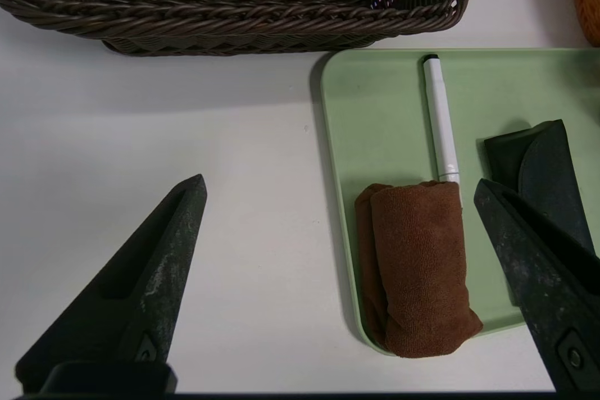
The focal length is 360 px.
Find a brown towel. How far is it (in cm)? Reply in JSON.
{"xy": [422, 320], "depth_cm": 25.5}
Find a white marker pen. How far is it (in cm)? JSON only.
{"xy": [448, 166], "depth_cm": 32.7}
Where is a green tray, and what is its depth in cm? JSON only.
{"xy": [515, 89], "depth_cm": 37.5}
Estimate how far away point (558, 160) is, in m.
0.328
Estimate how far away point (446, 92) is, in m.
0.355
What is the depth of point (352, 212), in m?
0.313
